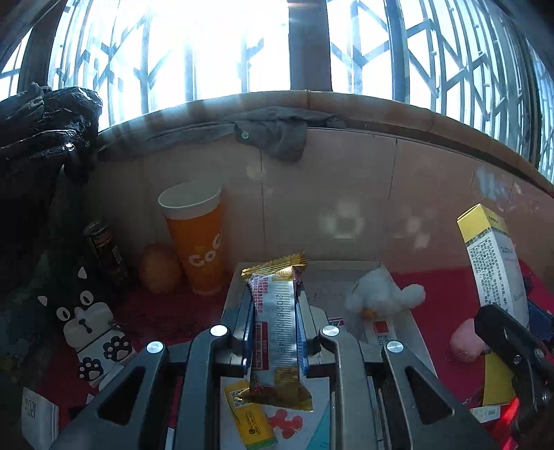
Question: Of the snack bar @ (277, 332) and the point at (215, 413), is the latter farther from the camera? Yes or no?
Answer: no

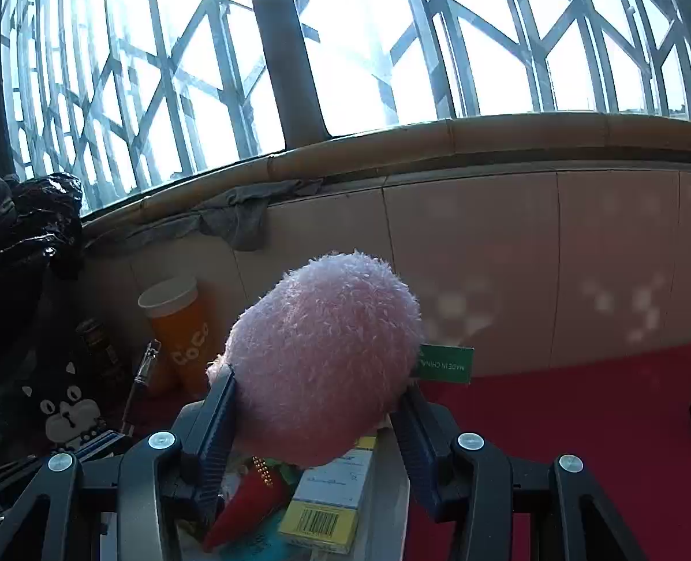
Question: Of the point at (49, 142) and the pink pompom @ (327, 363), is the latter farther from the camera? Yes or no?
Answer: no

